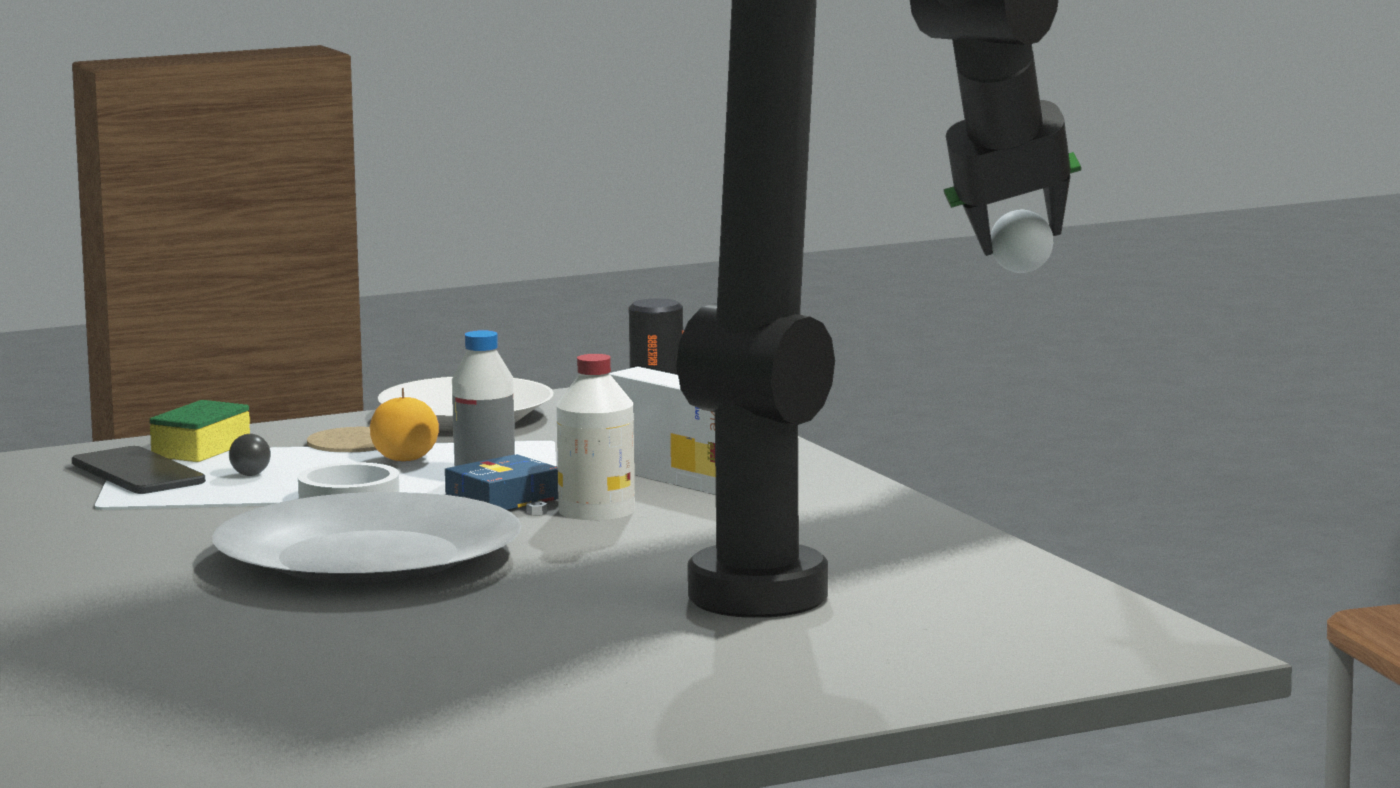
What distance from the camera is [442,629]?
2705 mm

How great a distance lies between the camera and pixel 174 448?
127.92 inches

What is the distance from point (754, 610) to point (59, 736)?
578 millimetres

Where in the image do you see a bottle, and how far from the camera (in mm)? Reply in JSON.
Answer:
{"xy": [482, 402], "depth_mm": 3119}

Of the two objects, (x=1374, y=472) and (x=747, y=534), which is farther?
(x=1374, y=472)

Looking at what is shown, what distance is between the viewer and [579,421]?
9.872 ft

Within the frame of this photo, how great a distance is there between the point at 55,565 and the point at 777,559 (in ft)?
2.09

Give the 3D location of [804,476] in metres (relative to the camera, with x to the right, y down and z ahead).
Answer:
(0.098, 0.077, 3.171)

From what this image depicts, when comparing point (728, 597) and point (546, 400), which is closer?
point (728, 597)

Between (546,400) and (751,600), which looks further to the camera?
(546,400)

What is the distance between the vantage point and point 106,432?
6.00 metres

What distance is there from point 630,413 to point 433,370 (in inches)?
165.05

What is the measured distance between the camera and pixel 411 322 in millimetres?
7684

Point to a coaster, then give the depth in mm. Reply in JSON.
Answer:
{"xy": [342, 440], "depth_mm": 3305}

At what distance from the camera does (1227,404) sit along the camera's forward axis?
6787mm

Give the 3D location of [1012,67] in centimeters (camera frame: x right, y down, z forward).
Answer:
(26.5, -27.7, 286.8)

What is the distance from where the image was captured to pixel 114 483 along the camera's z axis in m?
3.16

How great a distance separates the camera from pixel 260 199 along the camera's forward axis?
5.98m

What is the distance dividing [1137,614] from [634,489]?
0.54 metres
